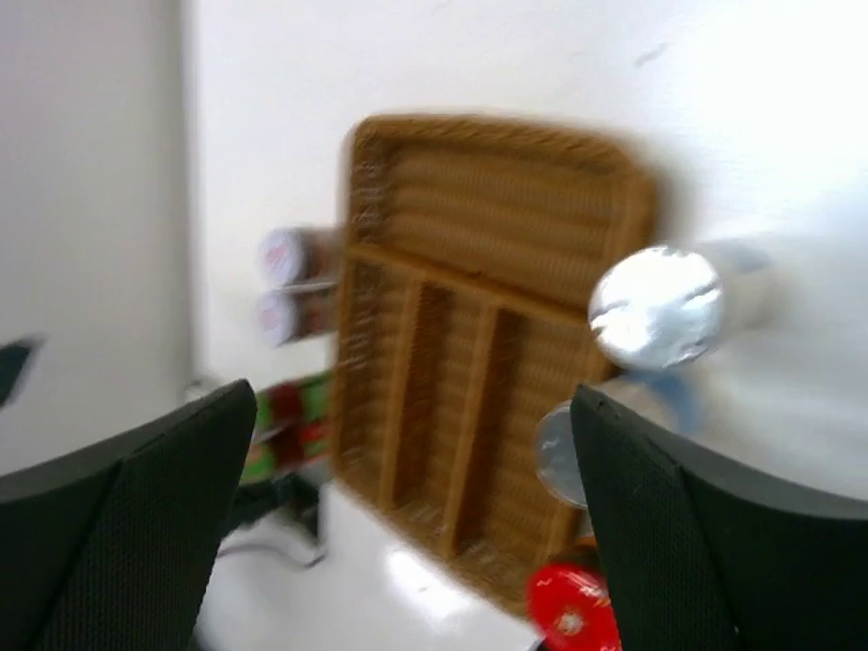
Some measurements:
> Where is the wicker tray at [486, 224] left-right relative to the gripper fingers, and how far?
Right: 50 millimetres
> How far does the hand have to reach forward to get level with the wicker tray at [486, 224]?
293 millimetres
